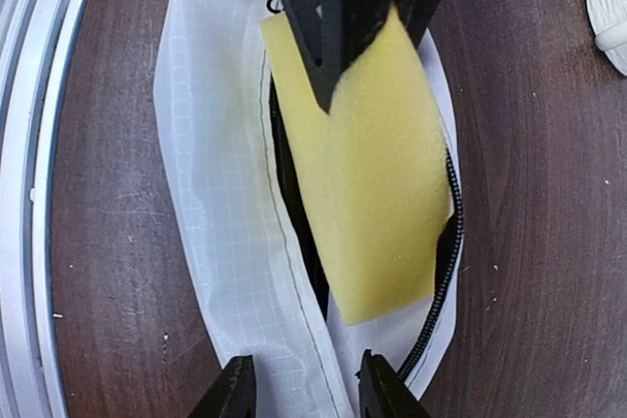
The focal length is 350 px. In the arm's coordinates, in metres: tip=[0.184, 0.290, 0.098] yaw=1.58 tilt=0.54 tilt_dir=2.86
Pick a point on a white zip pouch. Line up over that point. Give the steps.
White zip pouch: pixel (261, 311)
Going straight down, the gripper lands at: (303, 362)
Error right in the picture ~ -0.012 m
Error up in the picture ~ 0.017 m
Picture right, in the arm's axes = (cos(yaw), sin(yaw)) = (cos(1.58), sin(1.58)) = (-0.009, 1.000)
Picture up, in the arm's axes = (-sin(yaw), cos(yaw)) = (-1.000, -0.009)
Move = error right * picture right + error up * picture up = -0.012 * (-0.009, 1.000) + 0.017 * (-1.000, -0.009) = (-0.017, -0.012) m
Target = tip + move = (0.184, 0.290) + (-0.017, -0.012) = (0.167, 0.278) m
Distance to move = sqrt((-0.017)**2 + (-0.012)**2) = 0.021 m
Lined up before the move (within 0.02 m)? 0.021 >= 0.02, so no
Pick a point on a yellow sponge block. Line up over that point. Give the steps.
Yellow sponge block: pixel (369, 158)
Going straight down, the gripper lands at: (303, 362)
Error right in the picture ~ 0.011 m
Error up in the picture ~ 0.058 m
Picture right, in the arm's axes = (cos(yaw), sin(yaw)) = (cos(1.58), sin(1.58)) = (-0.009, 1.000)
Picture up, in the arm's axes = (-sin(yaw), cos(yaw)) = (-1.000, -0.009)
Move = error right * picture right + error up * picture up = 0.011 * (-0.009, 1.000) + 0.058 * (-1.000, -0.009) = (-0.058, 0.010) m
Target = tip + move = (0.184, 0.290) + (-0.058, 0.010) = (0.126, 0.300) m
Distance to move = sqrt((-0.058)**2 + 0.010**2) = 0.059 m
Lined up before the move (within 0.02 m)? 0.059 >= 0.02, so no
